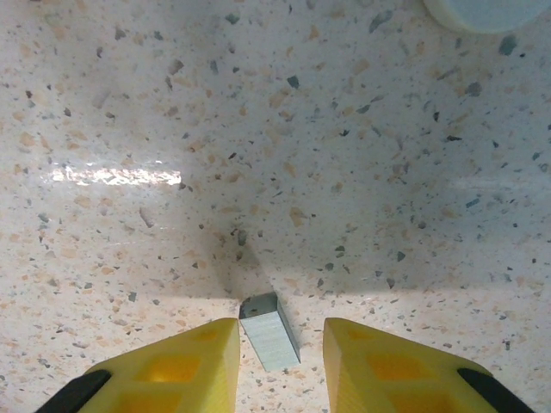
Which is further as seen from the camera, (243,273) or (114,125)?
(243,273)

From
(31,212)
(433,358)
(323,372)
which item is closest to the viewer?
(433,358)

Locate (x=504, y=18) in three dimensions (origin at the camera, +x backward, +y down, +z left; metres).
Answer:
(-0.065, -0.038, -0.045)

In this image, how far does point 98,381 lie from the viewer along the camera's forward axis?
0.060 metres

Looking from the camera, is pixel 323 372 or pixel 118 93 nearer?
pixel 118 93

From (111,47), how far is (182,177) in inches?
1.26

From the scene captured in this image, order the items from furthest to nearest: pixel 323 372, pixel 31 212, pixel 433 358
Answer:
pixel 323 372 → pixel 31 212 → pixel 433 358

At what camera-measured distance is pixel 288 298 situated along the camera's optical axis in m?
0.106

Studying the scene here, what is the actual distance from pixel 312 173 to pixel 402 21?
38mm

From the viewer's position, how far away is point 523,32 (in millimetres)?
71

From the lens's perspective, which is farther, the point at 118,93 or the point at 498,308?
the point at 498,308

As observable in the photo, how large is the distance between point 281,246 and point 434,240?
4.4cm

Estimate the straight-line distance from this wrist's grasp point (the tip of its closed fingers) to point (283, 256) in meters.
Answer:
0.022

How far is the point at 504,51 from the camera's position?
0.072 meters

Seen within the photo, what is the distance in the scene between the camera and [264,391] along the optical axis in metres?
0.128

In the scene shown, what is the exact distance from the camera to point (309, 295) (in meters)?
0.105

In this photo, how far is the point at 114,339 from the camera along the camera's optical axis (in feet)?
0.373

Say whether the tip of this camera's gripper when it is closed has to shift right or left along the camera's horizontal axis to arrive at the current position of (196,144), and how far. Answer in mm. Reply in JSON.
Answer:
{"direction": "left", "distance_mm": 21}

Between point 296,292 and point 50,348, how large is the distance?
0.088m

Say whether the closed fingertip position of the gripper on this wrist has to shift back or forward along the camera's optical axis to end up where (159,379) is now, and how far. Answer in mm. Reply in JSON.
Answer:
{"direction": "back", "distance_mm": 21}

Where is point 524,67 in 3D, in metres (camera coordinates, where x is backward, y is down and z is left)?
(-0.074, -0.032, -0.055)

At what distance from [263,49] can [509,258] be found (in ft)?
0.299

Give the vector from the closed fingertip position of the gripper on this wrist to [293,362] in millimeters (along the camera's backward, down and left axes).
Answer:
(-19, 17, -4)

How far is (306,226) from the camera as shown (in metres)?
0.093

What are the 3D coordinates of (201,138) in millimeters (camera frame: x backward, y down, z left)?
(-81, -17, 18)

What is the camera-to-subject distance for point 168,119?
3.08 inches

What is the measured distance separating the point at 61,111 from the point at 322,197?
6.6 centimetres
